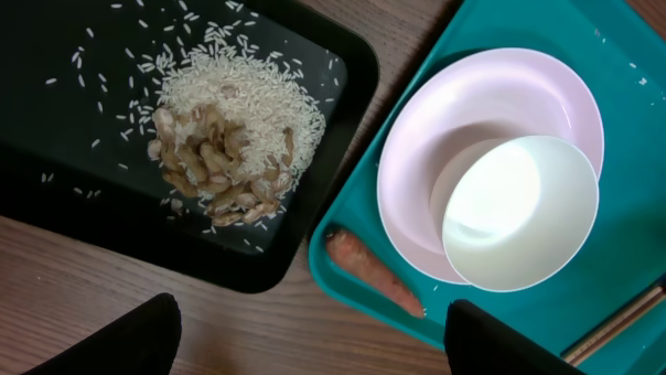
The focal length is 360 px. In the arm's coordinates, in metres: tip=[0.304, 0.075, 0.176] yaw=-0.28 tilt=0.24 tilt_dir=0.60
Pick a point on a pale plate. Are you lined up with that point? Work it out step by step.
Pale plate: pixel (507, 95)
Going straight down, the gripper lands at: (276, 171)
Error right in the picture ≈ 0.175 m
Error up in the picture ≈ 0.054 m
Picture right, in the arm's axes = (cos(yaw), sin(yaw)) = (cos(-0.28), sin(-0.28)) = (0.961, -0.276)
Picture up, in the arm's axes = (-sin(yaw), cos(yaw)) = (0.276, 0.961)
Move = error right · picture right + error up · picture up = 0.175 · (0.961, -0.276) + 0.054 · (0.276, 0.961) = (0.183, 0.004) m
Target = tip + move = (0.304, 0.075) + (0.183, 0.004) = (0.487, 0.079) m
Distance to move = √(0.183² + 0.004²) = 0.183 m
Lined up (within 0.02 m)? 0.183 ≥ 0.02, so no
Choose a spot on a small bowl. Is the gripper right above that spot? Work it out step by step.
Small bowl: pixel (523, 203)
Going straight down, the gripper lands at: (276, 171)
Error right in the picture ≈ 0.202 m
Error up in the picture ≈ -0.032 m
Picture right, in the arm's axes = (cos(yaw), sin(yaw)) = (cos(-0.28), sin(-0.28)) = (0.961, -0.276)
Picture up, in the arm's axes = (-sin(yaw), cos(yaw)) = (0.276, 0.961)
Move = error right · picture right + error up · picture up = 0.202 · (0.961, -0.276) + (-0.032) · (0.276, 0.961) = (0.185, -0.087) m
Target = tip + move = (0.304, 0.075) + (0.185, -0.087) = (0.489, -0.012) m
Distance to move = √(0.185² + (-0.087)²) = 0.204 m
Lined up (within 0.02 m)? 0.204 ≥ 0.02, so no
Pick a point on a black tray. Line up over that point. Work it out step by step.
Black tray: pixel (32, 124)
Going straight down, the gripper lands at: (276, 171)
Error right in the picture ≈ -0.160 m
Error up in the picture ≈ 0.034 m
Picture right, in the arm's axes = (cos(yaw), sin(yaw)) = (cos(-0.28), sin(-0.28)) = (0.961, -0.276)
Picture up, in the arm's axes = (-sin(yaw), cos(yaw)) = (0.276, 0.961)
Move = error right · picture right + error up · picture up = -0.160 · (0.961, -0.276) + 0.034 · (0.276, 0.961) = (-0.144, 0.077) m
Target = tip + move = (0.304, 0.075) + (-0.144, 0.077) = (0.160, 0.152) m
Distance to move = √((-0.144)² + 0.077²) = 0.163 m
Lined up already (within 0.02 m)? 0.163 ≥ 0.02, so no
